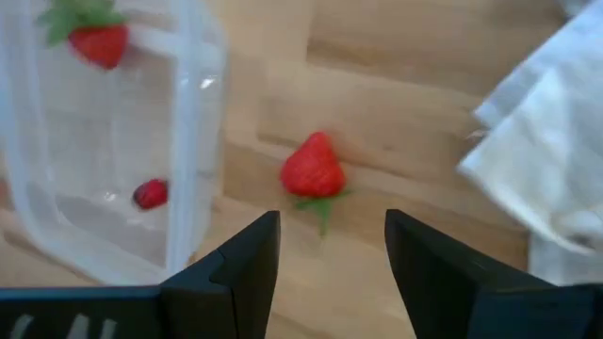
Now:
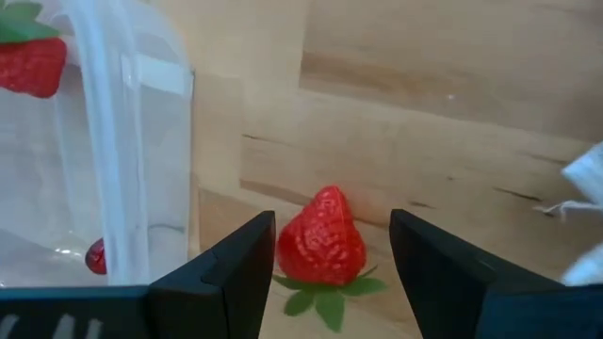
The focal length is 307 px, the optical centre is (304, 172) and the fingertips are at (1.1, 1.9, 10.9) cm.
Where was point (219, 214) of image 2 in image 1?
[240, 163]
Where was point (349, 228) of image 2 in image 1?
[331, 159]
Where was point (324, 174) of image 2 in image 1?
[320, 126]
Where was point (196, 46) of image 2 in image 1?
[230, 33]
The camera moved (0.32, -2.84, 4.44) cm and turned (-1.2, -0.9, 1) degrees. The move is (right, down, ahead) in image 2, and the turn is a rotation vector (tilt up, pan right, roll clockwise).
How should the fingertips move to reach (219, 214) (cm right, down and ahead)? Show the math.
Same point in image 1: (240, 163)
Lens distortion: small
Corrected for the turn = (240, 163) rotated by (1.2, 0.9, -1) degrees = (245, 158)
Shift in y = 158 − 214 = -56 px
Pixels from centre = 158 − 172 = -14 px
Depth = (focal length × move down − pixels from centre × move ahead) ÷ shift = (307 × (-2.84) − (-14) × 4.44) ÷ (-56) = (-871.88 − (-62.16)) ÷ (-56) = -809.72 ÷ (-56) = 14.5 cm
Right of the camera = (x − centre x) × depth ÷ focal length = (219 − 304) × 14.5 ÷ 307 = -4.0 cm
Down from the camera = (y − centre y) × depth ÷ focal length = (214 − 172) × 14.5 ÷ 307 = 2.0 cm
From the fingertips = (right, down, depth) − fingertips = (-4.0, 2.0, 14.5) − (1.1, 1.9, 10.9) = (-5.1, 0.1, 3.6) cm
Between the fingers? no
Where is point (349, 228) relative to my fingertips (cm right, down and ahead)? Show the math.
Same point in image 1: (331, 159)
Lens distortion: small
Corrected for the turn = (331, 159) rotated by (1.2, 0.9, -1) degrees = (336, 152)
Shift in y = 152 − 228 = -76 px
Pixels from centre = 152 − 172 = -20 px
Depth = (focal length × move down − pixels from centre × move ahead) ÷ shift = (307 × (-2.84) − (-20) × 4.44) ÷ (-76) = (-871.88 − (-88.8)) ÷ (-76) = -783.08 ÷ (-76) = 10.3 cm
Right of the camera = (x − centre x) × depth ÷ focal length = (349 − 304) × 10.3 ÷ 307 = 1.5 cm
Down from the camera = (y − centre y) × depth ÷ focal length = (228 − 172) × 10.3 ÷ 307 = 1.9 cm
From the fingertips = (right, down, depth) − fingertips = (1.5, 1.9, 10.3) − (1.1, 1.9, 10.9) = (0.4, 0.0, -0.6) cm
Between the fingers? yes
